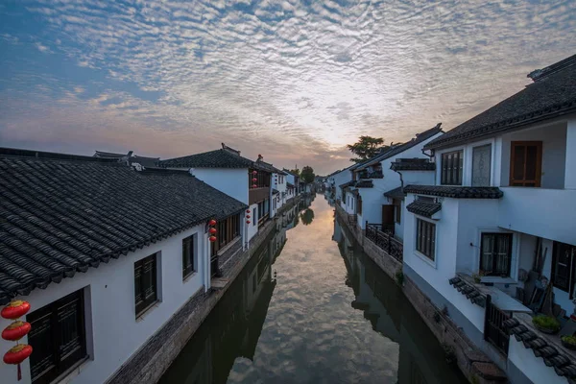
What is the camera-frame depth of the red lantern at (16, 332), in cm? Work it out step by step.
Edge pixels: (3, 339), (28, 322)
True size parallel to the image plane ≈ 36.2 cm
Apparent size = √((28 - 3)² + (339 - 322)²) = 30 px
Focal length ≈ 280 px
Depth = focal length × true size / apparent size = 280 × 36.2 / 30 = 337.9 cm
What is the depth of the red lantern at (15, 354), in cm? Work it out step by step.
Edge pixels: (5, 363), (29, 345)
True size parallel to the image plane ≈ 37.5 cm
Apparent size = √((29 - 5)² + (363 - 345)²) = 30 px
Depth = focal length × true size / apparent size = 280 × 37.5 / 30 = 350.0 cm
